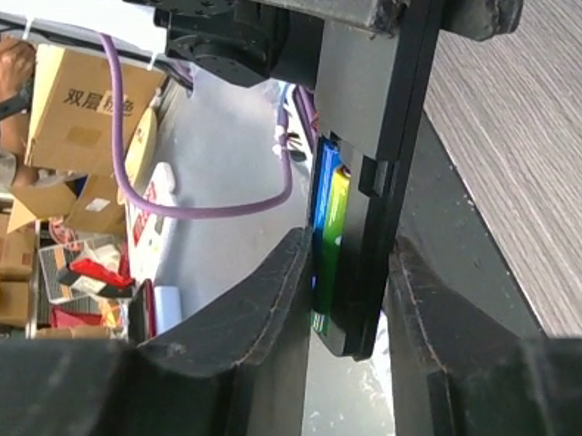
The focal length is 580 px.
For this image, determine the depth of point (75, 40). Tell me briefly.
Estimated at 69.0 centimeters.
Point (531, 206) is how far from the camera? Tell me briefly.
Roughly 29.3 centimeters from the viewpoint.
Tell me: point (345, 80) or point (0, 69), which is nearer the camera? Answer in a sentence.
That would be point (345, 80).
In this picture, how far from the camera is point (299, 335)? Answer in a sentence.
Its depth is about 10.0 centimeters.
Estimate the camera's range to point (165, 376). Tell me briefly.
Somewhere near 4.4 centimeters.
So how far away from us is point (528, 198) in this picture? Answer in a sentence.
That's 29.5 centimeters.
